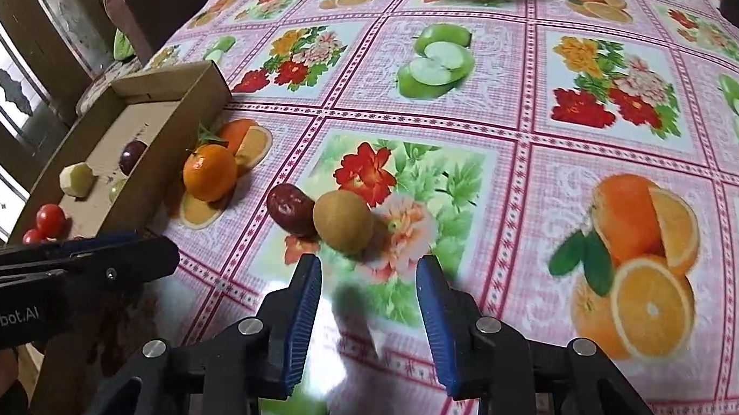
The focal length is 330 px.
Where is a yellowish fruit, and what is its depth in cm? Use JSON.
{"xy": [344, 221], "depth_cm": 13.2}
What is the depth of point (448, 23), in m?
0.233
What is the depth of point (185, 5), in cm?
114.2
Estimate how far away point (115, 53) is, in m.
1.881
